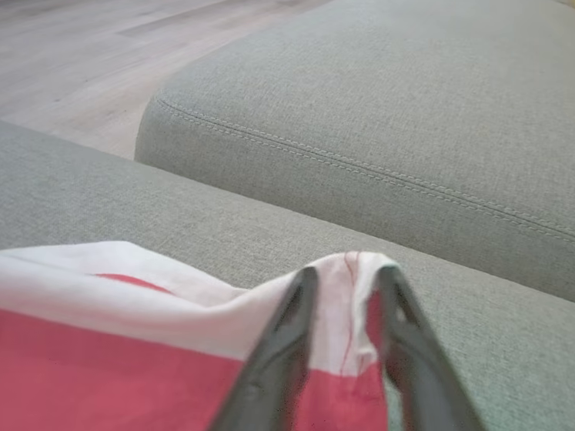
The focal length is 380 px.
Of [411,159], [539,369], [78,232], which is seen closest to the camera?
[539,369]

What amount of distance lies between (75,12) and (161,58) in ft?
2.19

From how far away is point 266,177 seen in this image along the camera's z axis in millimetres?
350

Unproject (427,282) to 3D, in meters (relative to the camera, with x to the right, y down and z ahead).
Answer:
(0.067, 0.032, 0.174)

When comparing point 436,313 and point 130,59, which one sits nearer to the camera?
point 436,313

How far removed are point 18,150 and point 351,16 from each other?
0.47 metres

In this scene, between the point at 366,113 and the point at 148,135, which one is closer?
the point at 366,113

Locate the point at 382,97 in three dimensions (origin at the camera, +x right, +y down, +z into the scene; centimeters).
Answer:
(9.0, -11.1, 35.9)

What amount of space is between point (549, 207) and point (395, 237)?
4.82 inches

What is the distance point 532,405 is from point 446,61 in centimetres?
40.4

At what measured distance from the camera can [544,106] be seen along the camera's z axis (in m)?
0.36

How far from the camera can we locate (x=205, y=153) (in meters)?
0.37

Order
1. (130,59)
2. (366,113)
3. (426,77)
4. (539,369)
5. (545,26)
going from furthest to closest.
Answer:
(130,59)
(545,26)
(426,77)
(366,113)
(539,369)

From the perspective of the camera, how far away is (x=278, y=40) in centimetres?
47.1

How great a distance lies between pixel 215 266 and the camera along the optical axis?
16.9cm

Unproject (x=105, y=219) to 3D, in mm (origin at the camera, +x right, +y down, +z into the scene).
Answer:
(-84, 3, 190)

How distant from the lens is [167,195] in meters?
0.21

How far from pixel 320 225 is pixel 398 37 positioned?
1.237ft

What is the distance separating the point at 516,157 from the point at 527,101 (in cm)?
11.0

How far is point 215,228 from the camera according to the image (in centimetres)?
19.2

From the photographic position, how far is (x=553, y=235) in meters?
0.26

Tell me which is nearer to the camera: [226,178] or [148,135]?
[226,178]

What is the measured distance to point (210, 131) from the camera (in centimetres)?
36.9
